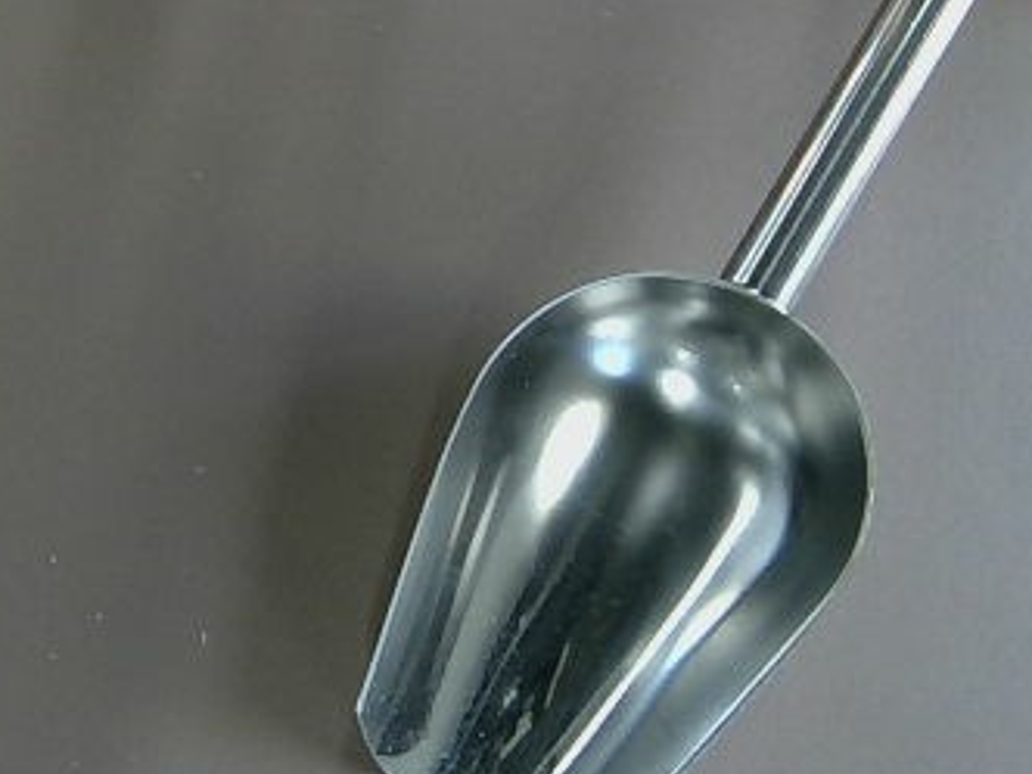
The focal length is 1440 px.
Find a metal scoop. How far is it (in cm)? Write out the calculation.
Position in the image: (620, 564)
Edges: (563, 298), (872, 491)
Size in pixels = √((872 - 563)² + (491 - 298)²) = 364 px
Physical size ≈ 8.3 cm
Depth = focal length · physical size / size in pixels = 1440 · 8.3 / 364 = 32.8 cm
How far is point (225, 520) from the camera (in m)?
0.367
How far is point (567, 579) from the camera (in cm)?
34.6
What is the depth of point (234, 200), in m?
0.379
